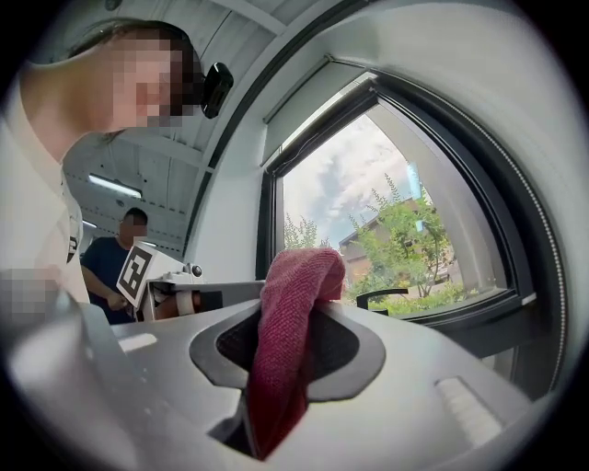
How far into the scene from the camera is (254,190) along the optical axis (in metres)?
0.690

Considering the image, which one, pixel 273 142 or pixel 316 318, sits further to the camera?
pixel 273 142

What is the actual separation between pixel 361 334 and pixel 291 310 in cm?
3.6

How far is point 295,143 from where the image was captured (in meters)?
0.625

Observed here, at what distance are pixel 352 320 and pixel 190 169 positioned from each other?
2.518 m

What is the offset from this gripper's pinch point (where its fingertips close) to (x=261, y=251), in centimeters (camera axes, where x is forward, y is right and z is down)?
(47.4, -13.2, 2.6)

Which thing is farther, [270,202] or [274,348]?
[270,202]

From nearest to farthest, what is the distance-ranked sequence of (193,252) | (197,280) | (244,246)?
(197,280)
(193,252)
(244,246)

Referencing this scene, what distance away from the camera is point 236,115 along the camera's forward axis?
1.101m

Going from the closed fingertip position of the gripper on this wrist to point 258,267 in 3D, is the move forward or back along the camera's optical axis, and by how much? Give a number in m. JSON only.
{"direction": "forward", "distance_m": 0.446}

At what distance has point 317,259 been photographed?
0.080 metres

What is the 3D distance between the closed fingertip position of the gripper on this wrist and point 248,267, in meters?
0.462

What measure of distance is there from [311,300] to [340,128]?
2.452 feet

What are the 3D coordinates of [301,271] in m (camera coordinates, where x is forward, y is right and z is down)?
(0.076, 0.004, 0.022)

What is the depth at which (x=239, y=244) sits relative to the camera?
53.6 cm

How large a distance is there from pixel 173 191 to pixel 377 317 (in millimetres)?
3156

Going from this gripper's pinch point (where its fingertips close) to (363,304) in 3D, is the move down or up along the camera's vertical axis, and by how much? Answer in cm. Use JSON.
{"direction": "down", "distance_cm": 12.2}

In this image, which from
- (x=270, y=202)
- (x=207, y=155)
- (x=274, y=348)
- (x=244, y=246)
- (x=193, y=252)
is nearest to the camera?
(x=274, y=348)

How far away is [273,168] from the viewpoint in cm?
75.1

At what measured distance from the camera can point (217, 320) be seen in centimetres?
6.1

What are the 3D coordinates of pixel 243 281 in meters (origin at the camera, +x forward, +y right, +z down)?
(0.491, -0.191, 0.180)

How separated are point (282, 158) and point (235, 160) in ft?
0.843

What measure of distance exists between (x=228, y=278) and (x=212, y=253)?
105 mm

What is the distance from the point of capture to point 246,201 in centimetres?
63.0

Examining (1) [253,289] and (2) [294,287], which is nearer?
(2) [294,287]

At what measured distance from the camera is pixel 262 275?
0.538m

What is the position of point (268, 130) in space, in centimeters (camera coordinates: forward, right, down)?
(95.8, -20.9, -82.4)
